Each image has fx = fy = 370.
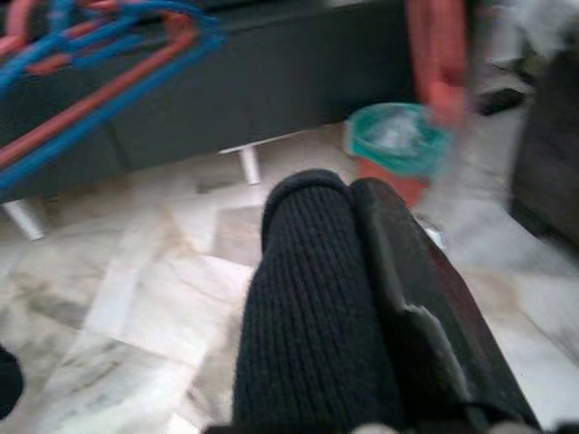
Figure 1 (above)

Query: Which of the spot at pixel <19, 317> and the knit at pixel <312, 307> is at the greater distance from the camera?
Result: The spot at pixel <19, 317>, it's more distant.
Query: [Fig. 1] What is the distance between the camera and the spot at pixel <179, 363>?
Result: Roughly 885 millimeters from the viewpoint.
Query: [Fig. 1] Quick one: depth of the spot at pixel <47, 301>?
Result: Somewhere near 1047 millimeters.
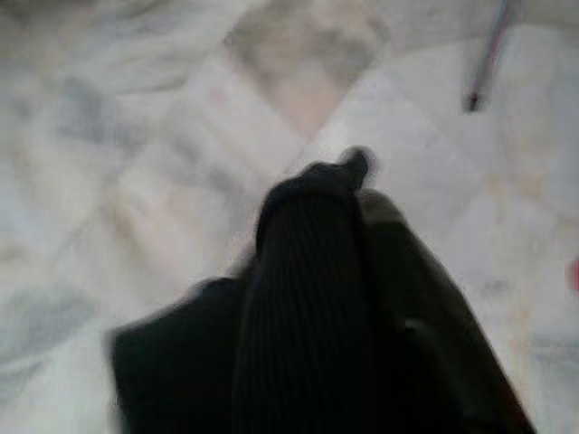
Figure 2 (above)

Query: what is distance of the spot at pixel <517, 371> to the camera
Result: Approximately 642 millimeters.
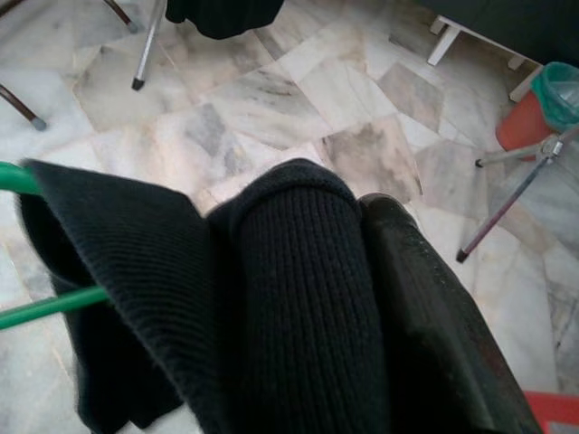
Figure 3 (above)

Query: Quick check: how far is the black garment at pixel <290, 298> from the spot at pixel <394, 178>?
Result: Just about 1181 millimeters.
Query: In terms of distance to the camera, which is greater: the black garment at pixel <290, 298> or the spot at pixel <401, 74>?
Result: I think the spot at pixel <401, 74>.
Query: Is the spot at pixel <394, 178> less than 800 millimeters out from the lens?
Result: Nope
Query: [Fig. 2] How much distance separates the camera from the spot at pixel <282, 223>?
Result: About 69 millimeters.
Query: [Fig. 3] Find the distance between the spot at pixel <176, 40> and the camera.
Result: About 1229 millimeters from the camera.
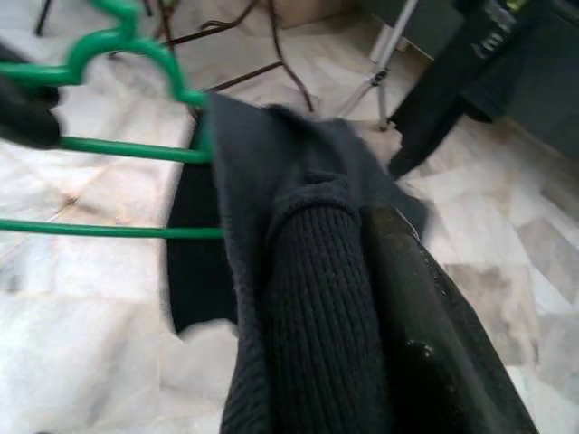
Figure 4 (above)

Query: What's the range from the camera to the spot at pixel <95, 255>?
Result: It's roughly 921 millimeters from the lens.
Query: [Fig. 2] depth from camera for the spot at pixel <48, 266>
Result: I'd say 761 millimeters.
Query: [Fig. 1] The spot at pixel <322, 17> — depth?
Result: 928 millimeters.
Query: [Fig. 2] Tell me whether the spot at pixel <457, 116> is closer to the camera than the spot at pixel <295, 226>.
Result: Nope
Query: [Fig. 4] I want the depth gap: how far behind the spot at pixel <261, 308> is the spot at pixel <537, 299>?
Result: Approximately 1134 millimeters.
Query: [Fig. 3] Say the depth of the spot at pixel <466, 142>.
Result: 1364 millimeters from the camera.
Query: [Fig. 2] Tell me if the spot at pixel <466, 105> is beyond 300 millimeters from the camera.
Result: Yep
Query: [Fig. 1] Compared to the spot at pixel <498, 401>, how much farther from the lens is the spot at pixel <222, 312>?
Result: by 907 millimeters
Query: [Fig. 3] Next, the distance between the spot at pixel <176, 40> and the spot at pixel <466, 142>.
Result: I'd say 1092 millimeters.
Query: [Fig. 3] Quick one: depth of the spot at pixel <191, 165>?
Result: Roughly 1011 millimeters from the viewpoint.
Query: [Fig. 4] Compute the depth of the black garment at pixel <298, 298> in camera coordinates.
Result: 62 millimeters or so.
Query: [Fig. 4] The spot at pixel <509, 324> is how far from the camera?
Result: Approximately 1116 millimeters.
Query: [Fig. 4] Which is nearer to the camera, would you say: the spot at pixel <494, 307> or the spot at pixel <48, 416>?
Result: The spot at pixel <48, 416>, it seems.
